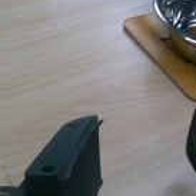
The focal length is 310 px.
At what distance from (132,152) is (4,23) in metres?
0.208

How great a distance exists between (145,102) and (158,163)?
0.212 ft

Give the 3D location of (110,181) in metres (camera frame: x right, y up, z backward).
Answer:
(0.010, -0.062, -0.230)

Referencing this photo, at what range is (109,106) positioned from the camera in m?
0.279

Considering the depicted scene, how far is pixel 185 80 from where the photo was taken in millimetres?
296

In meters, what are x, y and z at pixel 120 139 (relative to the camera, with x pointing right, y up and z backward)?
(0.019, -0.034, -0.255)

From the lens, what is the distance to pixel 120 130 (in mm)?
261

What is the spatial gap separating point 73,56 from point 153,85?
0.284 ft

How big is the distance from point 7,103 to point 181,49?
0.549ft

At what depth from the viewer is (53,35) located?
0.347m

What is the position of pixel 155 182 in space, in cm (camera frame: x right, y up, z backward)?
(4.3, -6.4, -22.8)

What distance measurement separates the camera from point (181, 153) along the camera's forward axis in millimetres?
244

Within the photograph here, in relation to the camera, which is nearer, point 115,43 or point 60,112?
point 60,112

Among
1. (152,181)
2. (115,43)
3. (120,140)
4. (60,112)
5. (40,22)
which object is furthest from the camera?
(40,22)

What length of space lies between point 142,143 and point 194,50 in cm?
10.3

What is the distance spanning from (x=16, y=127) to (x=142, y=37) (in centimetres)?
16.4

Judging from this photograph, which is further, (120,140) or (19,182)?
(120,140)

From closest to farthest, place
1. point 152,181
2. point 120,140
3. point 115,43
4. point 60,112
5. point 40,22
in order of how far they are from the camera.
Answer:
1. point 152,181
2. point 120,140
3. point 60,112
4. point 115,43
5. point 40,22

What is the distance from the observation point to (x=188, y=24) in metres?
0.326

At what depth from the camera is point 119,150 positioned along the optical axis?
248mm

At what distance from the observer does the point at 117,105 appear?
0.280 m

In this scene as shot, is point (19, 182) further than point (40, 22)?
No

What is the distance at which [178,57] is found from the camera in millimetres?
319
